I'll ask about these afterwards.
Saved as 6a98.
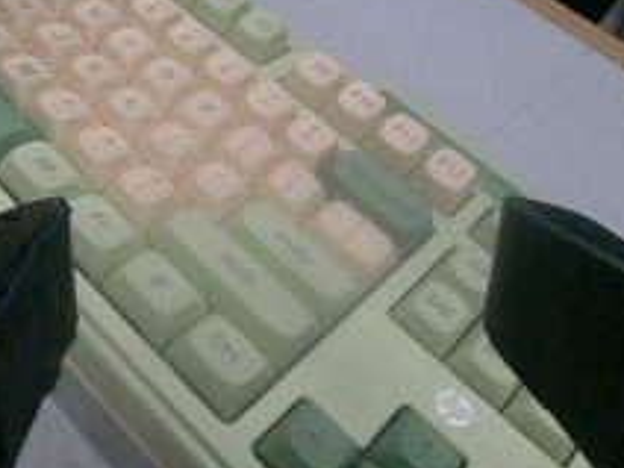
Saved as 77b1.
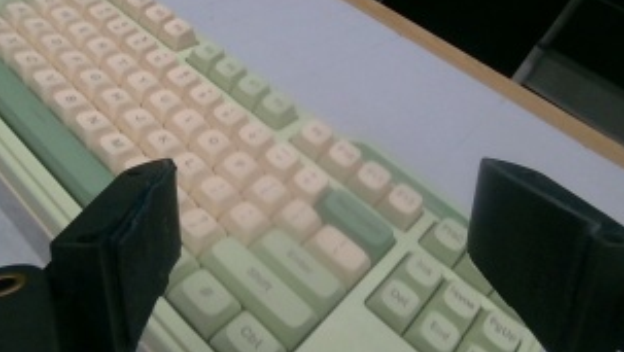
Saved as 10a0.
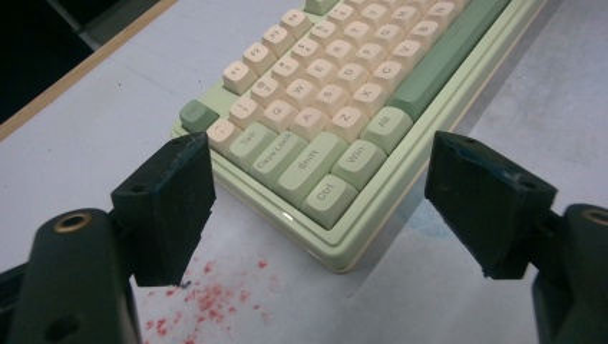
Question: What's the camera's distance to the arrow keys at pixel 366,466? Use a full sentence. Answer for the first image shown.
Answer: The arrow keys at pixel 366,466 is at a depth of 5.8 in.

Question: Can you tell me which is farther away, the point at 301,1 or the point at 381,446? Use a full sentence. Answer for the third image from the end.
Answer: Measured from the camera, the farther of the point at 301,1 and the point at 381,446 is the point at 301,1.

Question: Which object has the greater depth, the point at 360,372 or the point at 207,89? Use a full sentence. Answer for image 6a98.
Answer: From the camera's viewpoint, the farther of the point at 360,372 and the point at 207,89 is the point at 207,89.

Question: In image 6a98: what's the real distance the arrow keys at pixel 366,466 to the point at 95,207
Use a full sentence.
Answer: The estimated distance from the point at 95,207 to the arrow keys at pixel 366,466 is 3.6 in.

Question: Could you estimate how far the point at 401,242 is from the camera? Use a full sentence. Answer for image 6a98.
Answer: The estimated depth of the point at 401,242 from the camera is 7.6 in.

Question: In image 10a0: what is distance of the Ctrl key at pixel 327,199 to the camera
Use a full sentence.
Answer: Along the camera's viewing axis, the Ctrl key at pixel 327,199 is 5.4 in out.

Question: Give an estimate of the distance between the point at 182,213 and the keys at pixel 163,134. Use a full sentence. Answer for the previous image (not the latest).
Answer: The real-world distance between the point at 182,213 and the keys at pixel 163,134 is approximately 1.9 in.

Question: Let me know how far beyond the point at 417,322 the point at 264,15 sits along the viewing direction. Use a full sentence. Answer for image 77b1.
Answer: Measured from the camera, the point at 264,15 sits behind the point at 417,322 by 8.7 in.

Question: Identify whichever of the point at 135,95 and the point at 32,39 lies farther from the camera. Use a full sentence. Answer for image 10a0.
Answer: From the camera's viewpoint, the farther of the point at 135,95 and the point at 32,39 is the point at 32,39.

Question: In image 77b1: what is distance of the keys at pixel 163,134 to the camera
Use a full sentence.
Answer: In camera coordinates, the keys at pixel 163,134 has a depth of 8.3 in.

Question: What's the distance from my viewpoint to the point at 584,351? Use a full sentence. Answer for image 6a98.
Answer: The range from the camera to the point at 584,351 is 3.4 in.

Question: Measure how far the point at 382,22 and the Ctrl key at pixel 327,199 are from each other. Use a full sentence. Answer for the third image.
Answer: The vector from the point at 382,22 to the Ctrl key at pixel 327,199 has a length of 5.1 in.

